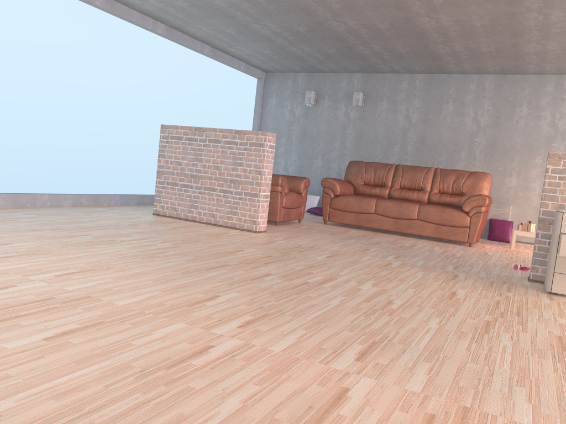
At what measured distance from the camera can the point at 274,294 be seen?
8.74 feet

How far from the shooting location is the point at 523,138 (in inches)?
285

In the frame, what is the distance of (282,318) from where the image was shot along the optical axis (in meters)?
2.24

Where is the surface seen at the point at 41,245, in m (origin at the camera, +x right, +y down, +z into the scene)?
(-1.62, 0.22, 3.29)

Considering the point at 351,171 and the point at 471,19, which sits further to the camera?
the point at 351,171

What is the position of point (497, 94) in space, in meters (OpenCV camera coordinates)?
(3.24, -1.77, 7.39)

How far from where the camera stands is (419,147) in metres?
7.93

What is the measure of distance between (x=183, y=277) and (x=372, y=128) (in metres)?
6.11

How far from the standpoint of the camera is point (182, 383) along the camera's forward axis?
1.48 m

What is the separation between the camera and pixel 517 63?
261 inches

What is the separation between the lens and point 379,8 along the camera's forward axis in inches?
201

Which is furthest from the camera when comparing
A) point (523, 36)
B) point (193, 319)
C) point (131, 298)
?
point (523, 36)

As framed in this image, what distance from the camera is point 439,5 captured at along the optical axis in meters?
4.85

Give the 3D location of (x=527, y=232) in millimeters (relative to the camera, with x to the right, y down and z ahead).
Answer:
(3135, 259, 6283)

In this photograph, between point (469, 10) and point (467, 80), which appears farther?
point (467, 80)

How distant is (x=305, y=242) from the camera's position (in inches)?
191

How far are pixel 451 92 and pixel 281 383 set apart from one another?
711 centimetres

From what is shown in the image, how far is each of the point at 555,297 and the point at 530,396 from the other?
205 cm

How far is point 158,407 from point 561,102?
7455mm

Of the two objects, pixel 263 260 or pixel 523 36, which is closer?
pixel 263 260

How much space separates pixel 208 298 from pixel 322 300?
629 millimetres

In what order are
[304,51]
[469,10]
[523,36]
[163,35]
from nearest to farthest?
[469,10], [523,36], [163,35], [304,51]

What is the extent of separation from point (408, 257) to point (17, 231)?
10.8 ft
